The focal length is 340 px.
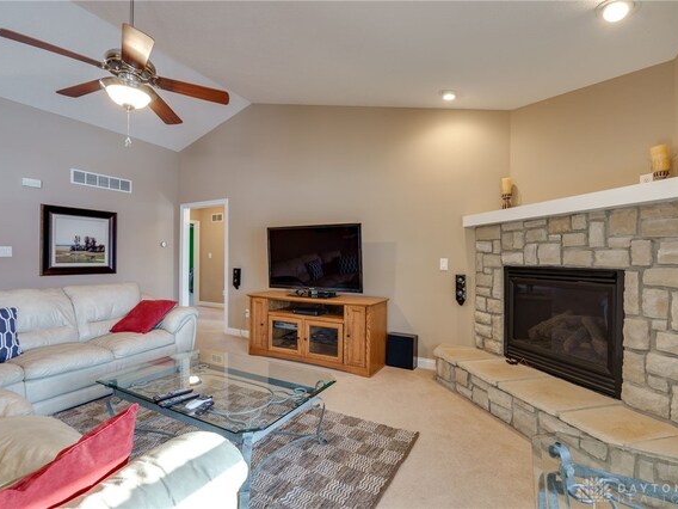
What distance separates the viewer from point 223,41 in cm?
290

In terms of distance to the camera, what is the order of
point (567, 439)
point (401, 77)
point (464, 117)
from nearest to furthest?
point (567, 439) → point (401, 77) → point (464, 117)

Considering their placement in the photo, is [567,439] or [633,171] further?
[633,171]

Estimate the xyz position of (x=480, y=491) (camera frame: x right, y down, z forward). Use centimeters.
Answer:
(75, 126, 183)

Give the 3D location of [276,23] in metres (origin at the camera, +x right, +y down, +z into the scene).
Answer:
(-0.47, -1.74, 2.54)

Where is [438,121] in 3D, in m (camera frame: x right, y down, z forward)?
(1.08, -1.45, 3.74)

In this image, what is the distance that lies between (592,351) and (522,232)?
106 centimetres

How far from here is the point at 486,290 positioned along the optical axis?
3.41 m

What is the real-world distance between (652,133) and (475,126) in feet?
4.72

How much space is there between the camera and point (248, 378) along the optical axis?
238 centimetres

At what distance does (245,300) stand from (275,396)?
3024 mm

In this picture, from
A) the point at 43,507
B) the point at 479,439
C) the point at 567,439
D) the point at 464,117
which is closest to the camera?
the point at 43,507

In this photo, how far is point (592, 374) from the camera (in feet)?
8.15

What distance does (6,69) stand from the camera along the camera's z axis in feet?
10.5

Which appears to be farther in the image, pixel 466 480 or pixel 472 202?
pixel 472 202

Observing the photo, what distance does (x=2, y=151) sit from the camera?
138 inches

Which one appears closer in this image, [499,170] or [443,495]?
[443,495]

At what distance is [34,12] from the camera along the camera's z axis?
275 cm

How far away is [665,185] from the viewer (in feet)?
6.45

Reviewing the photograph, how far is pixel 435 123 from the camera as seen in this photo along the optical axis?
12.3 feet

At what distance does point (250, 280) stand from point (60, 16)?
11.0 ft

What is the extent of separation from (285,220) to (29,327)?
9.28 ft

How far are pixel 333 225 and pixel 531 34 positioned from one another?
229 cm
